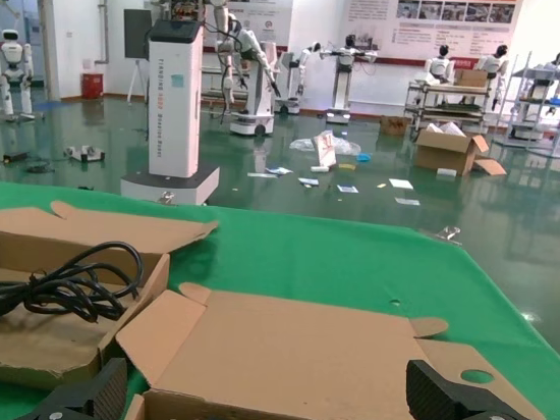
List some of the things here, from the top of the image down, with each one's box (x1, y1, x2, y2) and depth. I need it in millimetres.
1. white humanoid robot: [217, 14, 280, 136]; 5374 mm
2. white humanoid robot: [320, 35, 377, 124]; 6440 mm
3. white humanoid robot: [276, 42, 322, 114]; 6680 mm
4. white humanoid robot: [415, 45, 454, 104]; 5534 mm
5. white humanoid robot: [474, 45, 509, 111]; 5328 mm
6. red box: [81, 73, 104, 99]; 6681 mm
7. open brown cardboard box: [414, 129, 506, 175]; 4429 mm
8. clear plastic bag: [289, 137, 361, 156]; 4872 mm

